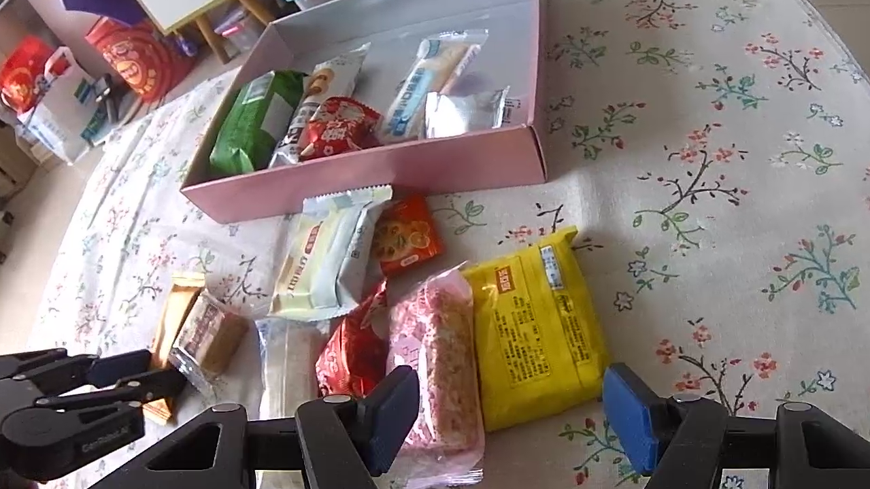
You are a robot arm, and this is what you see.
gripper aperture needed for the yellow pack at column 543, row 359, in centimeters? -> 5
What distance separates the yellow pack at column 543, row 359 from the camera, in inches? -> 8
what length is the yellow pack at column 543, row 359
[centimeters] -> 7
